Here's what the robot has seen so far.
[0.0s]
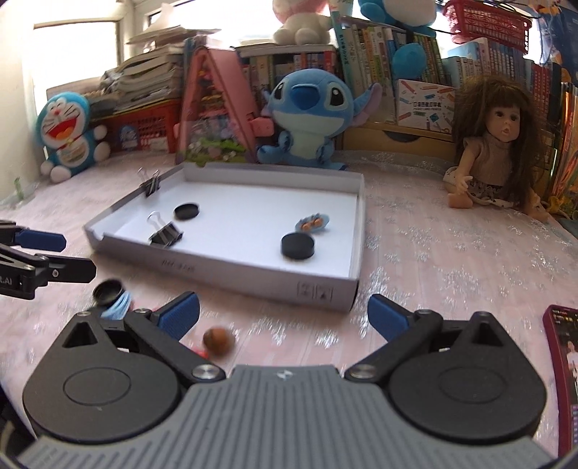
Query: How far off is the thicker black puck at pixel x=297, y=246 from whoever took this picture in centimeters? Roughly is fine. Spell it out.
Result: Twenty-six centimetres
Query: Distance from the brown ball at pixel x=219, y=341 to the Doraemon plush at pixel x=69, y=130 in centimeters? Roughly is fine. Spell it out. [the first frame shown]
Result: Seventy-two centimetres
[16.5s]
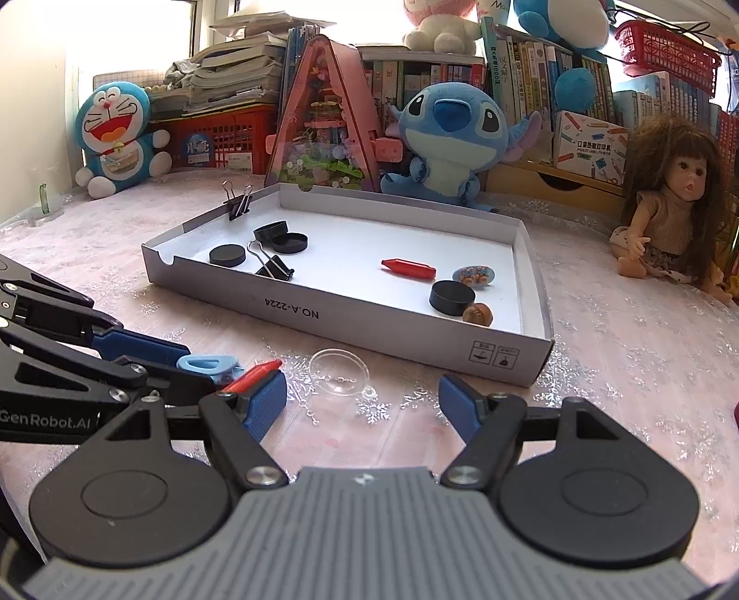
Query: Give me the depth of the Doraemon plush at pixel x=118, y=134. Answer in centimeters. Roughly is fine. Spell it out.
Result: Fifty-one centimetres
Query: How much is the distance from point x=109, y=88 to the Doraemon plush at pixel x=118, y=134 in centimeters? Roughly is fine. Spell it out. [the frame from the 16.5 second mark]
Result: Eleven centimetres
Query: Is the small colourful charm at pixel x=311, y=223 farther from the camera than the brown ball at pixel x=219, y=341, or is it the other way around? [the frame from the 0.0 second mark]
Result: The small colourful charm
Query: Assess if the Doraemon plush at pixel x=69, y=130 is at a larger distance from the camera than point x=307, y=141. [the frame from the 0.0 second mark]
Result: Yes
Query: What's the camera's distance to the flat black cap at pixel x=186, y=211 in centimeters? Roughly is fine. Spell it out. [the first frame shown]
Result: Thirty-three centimetres
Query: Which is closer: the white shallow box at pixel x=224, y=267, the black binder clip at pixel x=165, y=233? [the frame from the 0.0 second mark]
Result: The white shallow box
